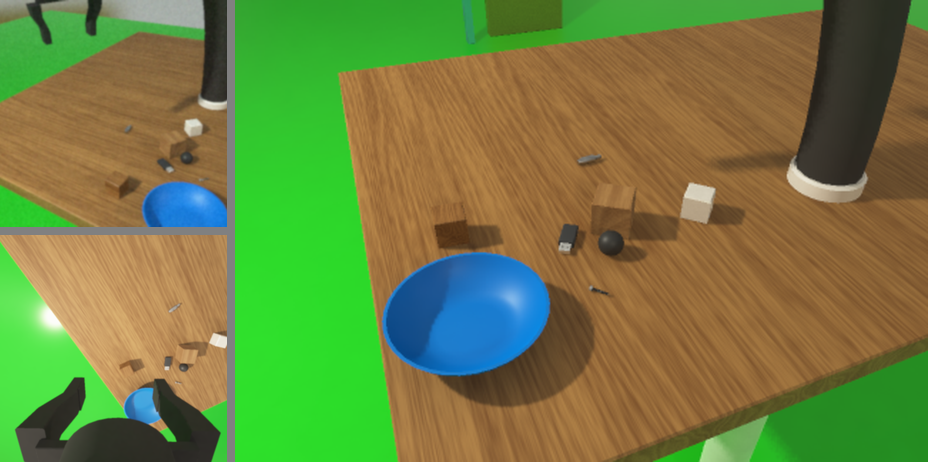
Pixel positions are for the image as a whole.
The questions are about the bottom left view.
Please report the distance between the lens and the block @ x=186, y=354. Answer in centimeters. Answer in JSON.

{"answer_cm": 39.0}

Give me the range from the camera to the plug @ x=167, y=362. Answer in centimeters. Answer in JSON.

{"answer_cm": 43.5}

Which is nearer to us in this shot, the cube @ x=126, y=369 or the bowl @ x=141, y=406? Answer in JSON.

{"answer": "cube"}

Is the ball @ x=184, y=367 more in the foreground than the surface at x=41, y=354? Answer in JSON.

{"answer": true}

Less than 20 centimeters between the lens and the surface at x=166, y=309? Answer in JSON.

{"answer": false}

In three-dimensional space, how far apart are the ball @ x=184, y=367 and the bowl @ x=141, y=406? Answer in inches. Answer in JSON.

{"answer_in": 7.6}

